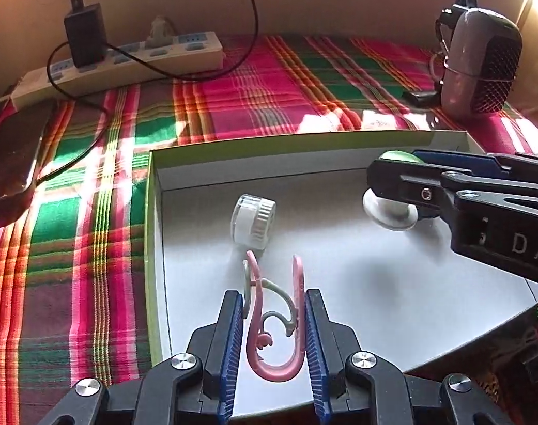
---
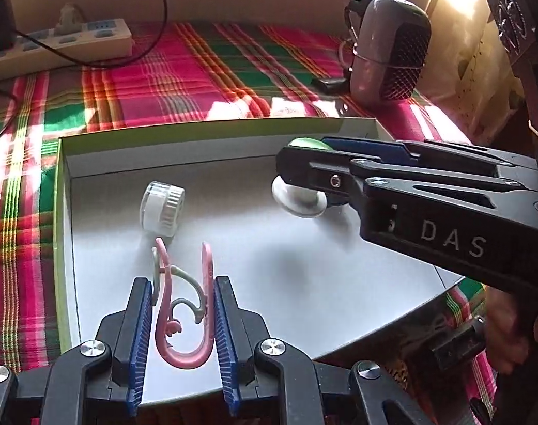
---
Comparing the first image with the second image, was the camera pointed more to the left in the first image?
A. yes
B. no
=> A.
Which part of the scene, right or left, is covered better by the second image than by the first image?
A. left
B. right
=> B.
